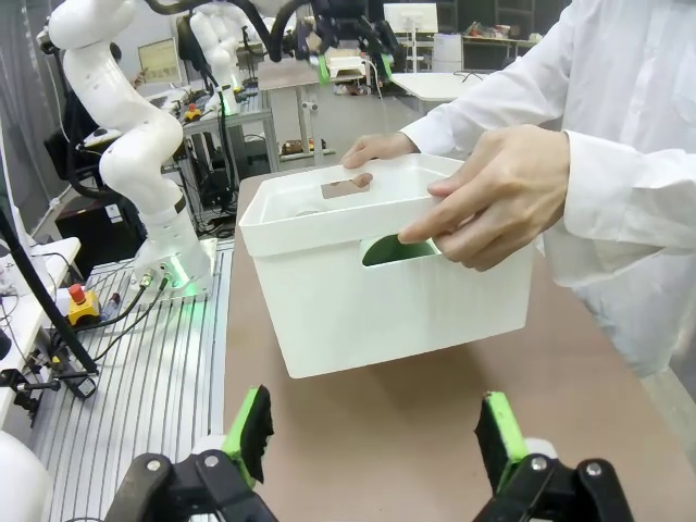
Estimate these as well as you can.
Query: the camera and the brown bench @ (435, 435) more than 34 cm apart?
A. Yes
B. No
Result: A
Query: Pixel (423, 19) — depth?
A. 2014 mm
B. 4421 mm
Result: B
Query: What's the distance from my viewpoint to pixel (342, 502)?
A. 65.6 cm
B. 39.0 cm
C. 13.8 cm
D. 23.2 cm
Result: B
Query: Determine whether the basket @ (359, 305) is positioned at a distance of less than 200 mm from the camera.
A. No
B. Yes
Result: A
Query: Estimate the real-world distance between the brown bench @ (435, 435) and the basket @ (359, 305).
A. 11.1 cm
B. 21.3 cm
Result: B
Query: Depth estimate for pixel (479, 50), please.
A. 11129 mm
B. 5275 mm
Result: B
